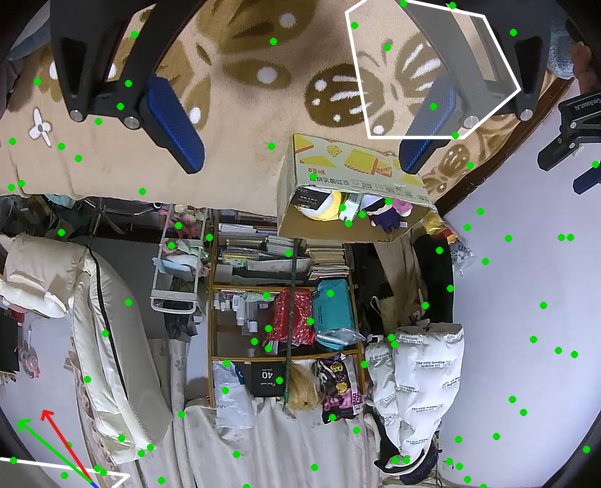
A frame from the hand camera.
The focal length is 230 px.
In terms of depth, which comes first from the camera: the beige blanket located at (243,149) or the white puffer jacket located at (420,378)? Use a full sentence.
Of the beige blanket located at (243,149) and the white puffer jacket located at (420,378), the one in front from the camera's view is the beige blanket.
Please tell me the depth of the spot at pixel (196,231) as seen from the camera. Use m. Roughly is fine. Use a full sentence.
The range from the camera to the spot at pixel (196,231) is 1.12 metres.
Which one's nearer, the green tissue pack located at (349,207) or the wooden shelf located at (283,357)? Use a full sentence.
Between the green tissue pack located at (349,207) and the wooden shelf located at (283,357), the one that comes first in depth is the green tissue pack.
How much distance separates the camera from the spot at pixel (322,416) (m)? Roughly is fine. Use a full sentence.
The range from the camera to the spot at pixel (322,416) is 0.80 metres.
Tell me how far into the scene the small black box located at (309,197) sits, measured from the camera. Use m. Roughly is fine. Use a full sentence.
In this image, the depth of the small black box located at (309,197) is roughly 0.32 metres.
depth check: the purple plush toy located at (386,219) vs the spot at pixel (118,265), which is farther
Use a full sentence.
Of the purple plush toy located at (386,219) and the spot at pixel (118,265), the one farther from the camera is the spot at pixel (118,265).
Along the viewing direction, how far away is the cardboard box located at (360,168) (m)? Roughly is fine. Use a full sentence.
In camera coordinates, the cardboard box located at (360,168) has a depth of 0.33 metres.
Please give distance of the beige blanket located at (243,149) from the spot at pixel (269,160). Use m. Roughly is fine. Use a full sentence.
Taking depth into account, the beige blanket located at (243,149) and the spot at pixel (269,160) are 0.05 metres apart.
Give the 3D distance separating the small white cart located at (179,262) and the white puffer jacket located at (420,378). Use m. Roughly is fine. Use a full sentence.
The white puffer jacket located at (420,378) lies at a distance from the small white cart located at (179,262) of about 1.06 metres.
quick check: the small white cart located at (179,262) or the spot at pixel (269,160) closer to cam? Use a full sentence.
Checking the small white cart located at (179,262) against the spot at pixel (269,160), the one with less depth is the spot at pixel (269,160).
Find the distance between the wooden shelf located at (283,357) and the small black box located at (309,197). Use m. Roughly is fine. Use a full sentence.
In the real scene, the wooden shelf located at (283,357) and the small black box located at (309,197) are separated by 0.81 metres, point to point.
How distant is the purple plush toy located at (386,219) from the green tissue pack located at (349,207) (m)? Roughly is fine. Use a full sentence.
As the crow flies, the green tissue pack located at (349,207) to the purple plush toy located at (386,219) is 0.10 metres.
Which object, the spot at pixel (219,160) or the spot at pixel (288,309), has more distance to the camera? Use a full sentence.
Out of the spot at pixel (219,160) and the spot at pixel (288,309), the one further from the camera is the spot at pixel (288,309).
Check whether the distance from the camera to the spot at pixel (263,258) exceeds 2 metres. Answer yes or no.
no
